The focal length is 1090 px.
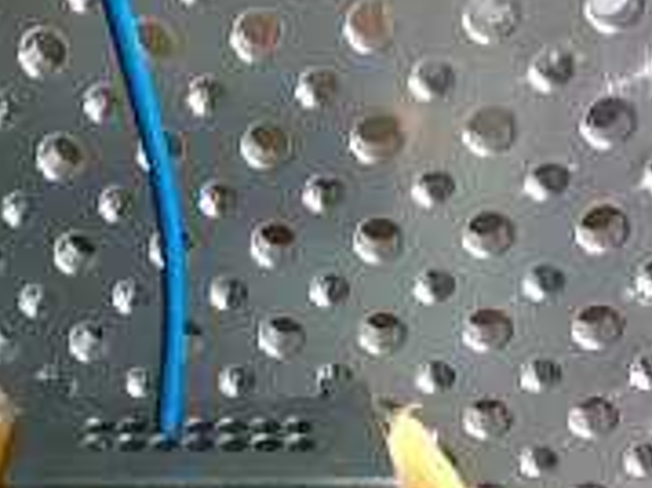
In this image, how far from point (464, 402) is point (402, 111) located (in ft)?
0.205

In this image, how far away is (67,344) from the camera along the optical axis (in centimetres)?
22.5

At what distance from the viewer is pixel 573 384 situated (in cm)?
22.5

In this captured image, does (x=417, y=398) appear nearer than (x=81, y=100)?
No

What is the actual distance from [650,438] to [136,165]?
0.382ft

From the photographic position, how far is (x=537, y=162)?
0.682 ft

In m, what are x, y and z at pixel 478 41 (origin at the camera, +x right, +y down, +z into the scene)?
(0.026, -0.035, 0.200)

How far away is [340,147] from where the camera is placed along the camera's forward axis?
208 mm

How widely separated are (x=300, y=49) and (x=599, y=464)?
0.105 m

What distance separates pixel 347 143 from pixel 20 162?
6.3 centimetres

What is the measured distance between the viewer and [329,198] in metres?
0.215

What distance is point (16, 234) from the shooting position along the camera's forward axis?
0.215 m

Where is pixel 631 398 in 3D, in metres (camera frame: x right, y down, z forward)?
(0.060, 0.031, 0.226)

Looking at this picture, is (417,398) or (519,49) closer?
(519,49)

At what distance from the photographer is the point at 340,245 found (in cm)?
21.5

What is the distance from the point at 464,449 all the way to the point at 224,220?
7.0 centimetres

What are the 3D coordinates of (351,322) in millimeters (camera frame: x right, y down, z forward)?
(5, 16, 221)

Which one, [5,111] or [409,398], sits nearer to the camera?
[5,111]

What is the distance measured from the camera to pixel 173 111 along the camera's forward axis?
205 millimetres

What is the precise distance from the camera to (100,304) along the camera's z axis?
22.1cm

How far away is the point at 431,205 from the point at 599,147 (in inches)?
1.21
